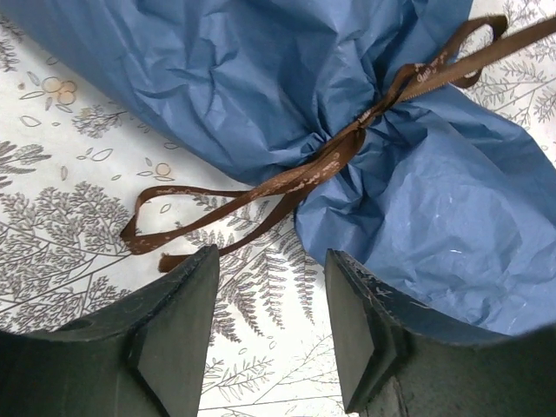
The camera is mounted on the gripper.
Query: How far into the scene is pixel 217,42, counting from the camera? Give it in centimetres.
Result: Approximately 15.3 cm.
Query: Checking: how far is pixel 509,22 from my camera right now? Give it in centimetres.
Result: Approximately 27.9 cm.
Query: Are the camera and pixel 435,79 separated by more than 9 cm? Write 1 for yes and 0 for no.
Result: 1
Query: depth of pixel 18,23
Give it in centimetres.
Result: Approximately 16.8 cm.
